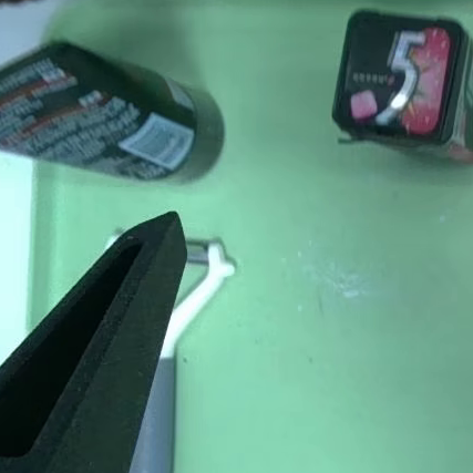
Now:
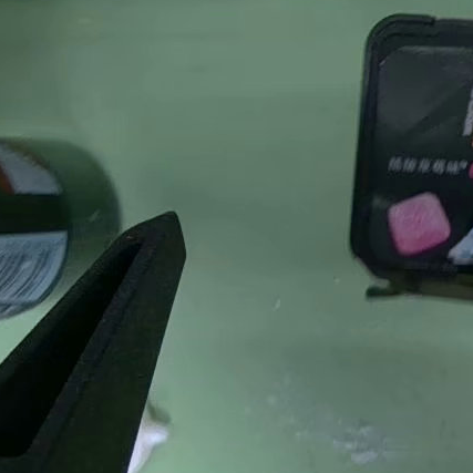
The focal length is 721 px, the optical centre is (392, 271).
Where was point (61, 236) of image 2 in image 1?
[191, 132]
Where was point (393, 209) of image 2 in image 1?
[352, 97]
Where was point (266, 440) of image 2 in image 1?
[293, 280]
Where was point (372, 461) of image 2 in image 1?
[355, 297]
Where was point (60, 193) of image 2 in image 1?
[193, 110]
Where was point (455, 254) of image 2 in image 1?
[378, 119]
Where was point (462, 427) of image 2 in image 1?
[411, 278]
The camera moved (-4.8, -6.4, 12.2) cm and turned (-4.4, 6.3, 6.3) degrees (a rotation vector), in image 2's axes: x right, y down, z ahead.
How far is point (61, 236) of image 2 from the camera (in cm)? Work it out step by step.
Match in image 1: (191, 132)
Lens distortion: small
With the camera's turn undone = (191, 132) rotated by (4.4, -6.3, -6.3) degrees = (80, 96)
Shift in y = 96 − 236 = -140 px
Pixels from centre = 96 − 271 = -175 px
Depth = (focal length × move down − pixels from centre × move ahead) / shift = (721 × (-6.4) − (-175) × 12.2) / (-140) = (-4614.4 − (-2135)) / (-140) = -2479.4 / (-140) = 17.7 cm
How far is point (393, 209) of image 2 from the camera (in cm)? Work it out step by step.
Match in image 1: (352, 97)
Lens distortion: small
With the camera's turn undone = (352, 97) rotated by (4.4, -6.3, -6.3) degrees = (247, 45)
Shift in y = 45 − 209 = -164 px
Pixels from centre = 45 − 271 = -226 px
Depth = (focal length × move down − pixels from centre × move ahead) / shift = (721 × (-6.4) − (-226) × 12.2) / (-164) = (-4614.4 − (-2757.2)) / (-164) = -1857.2 / (-164) = 11.3 cm
